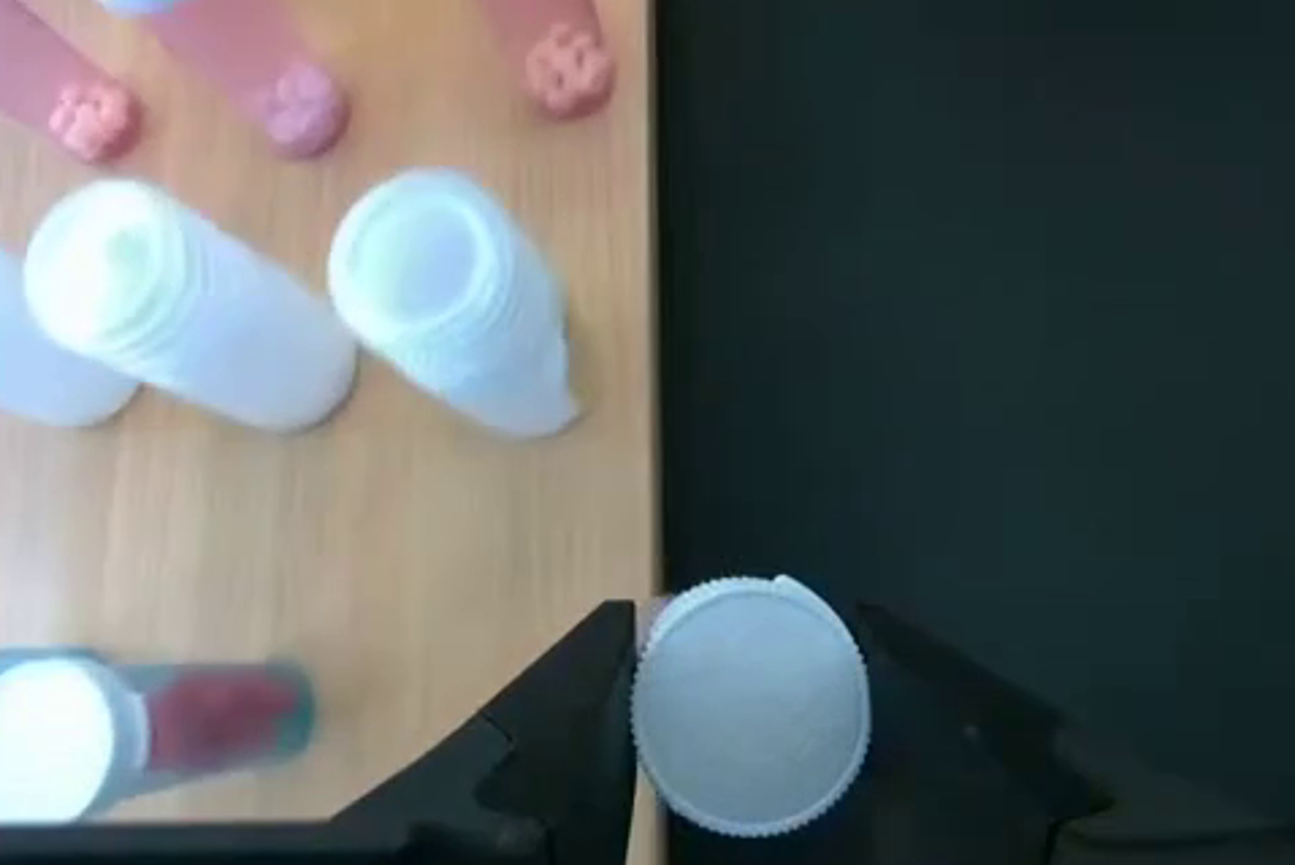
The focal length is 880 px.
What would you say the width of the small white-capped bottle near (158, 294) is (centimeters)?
3.0cm

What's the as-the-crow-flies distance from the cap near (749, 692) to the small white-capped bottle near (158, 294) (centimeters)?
12.0cm

